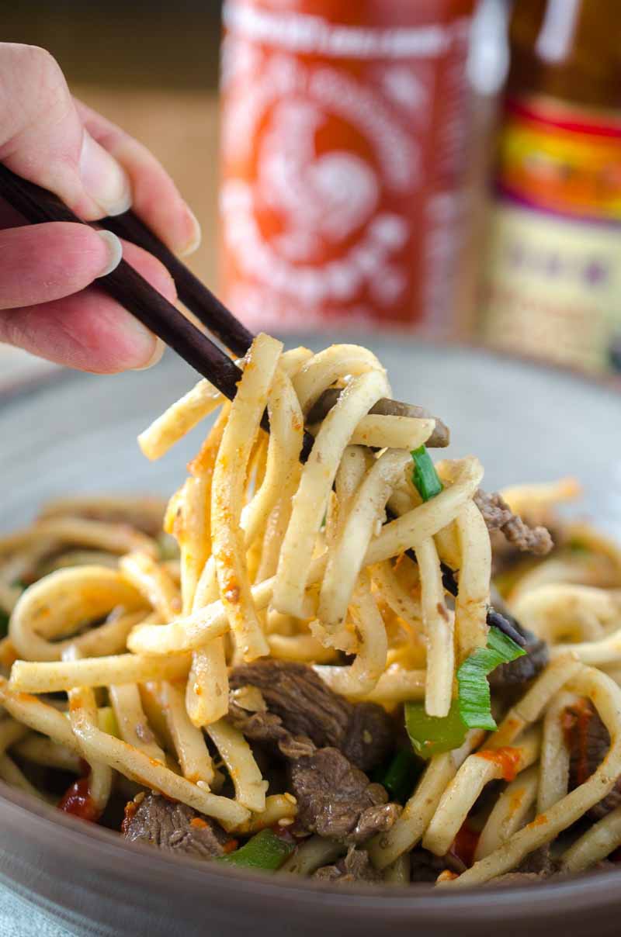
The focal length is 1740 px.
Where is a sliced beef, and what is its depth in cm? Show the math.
Position in the image: (310, 713)
Edges: (230, 679), (391, 745)
Size in pixels = sqrt((391 - 230)**2 + (745 - 679)**2) = 174 px
Real size ~ 4.0 cm
Depth = focal length * real size / size in pixels = 1740 * 4.0 / 174 = 40.0 cm
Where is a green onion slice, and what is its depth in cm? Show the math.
Position in the image: (466, 701)
Edges: (418, 755), (511, 640)
Size in pixels = sqrt((511 - 418)**2 + (755 - 640)**2) = 148 px
Real size ~ 3.3 cm
Depth = focal length * real size / size in pixels = 1740 * 3.3 / 148 = 38.8 cm
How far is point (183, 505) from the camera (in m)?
0.40
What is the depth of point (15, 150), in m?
0.37
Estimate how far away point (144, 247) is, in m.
0.41
